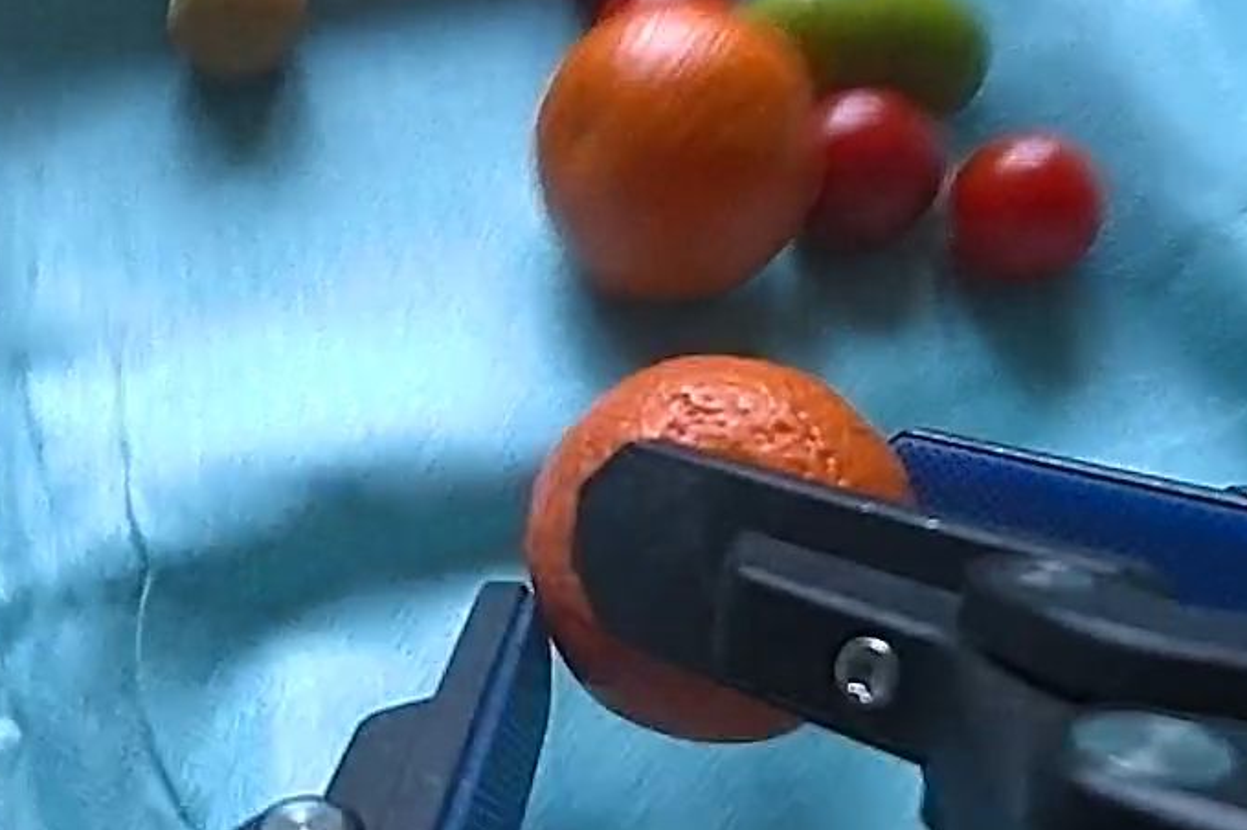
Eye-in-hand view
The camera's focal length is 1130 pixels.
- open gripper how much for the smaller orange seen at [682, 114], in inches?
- A grasp on the smaller orange seen at [682, 114] requires a jaw opening of about 1.7 inches.
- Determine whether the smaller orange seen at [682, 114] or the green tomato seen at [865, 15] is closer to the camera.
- Of the smaller orange seen at [682, 114] and the green tomato seen at [865, 15], the camera is closer to the smaller orange.
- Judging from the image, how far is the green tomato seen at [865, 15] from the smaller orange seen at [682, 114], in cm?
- A string stretched from the green tomato seen at [865, 15] to the smaller orange seen at [682, 114] would measure 5.5 centimeters.
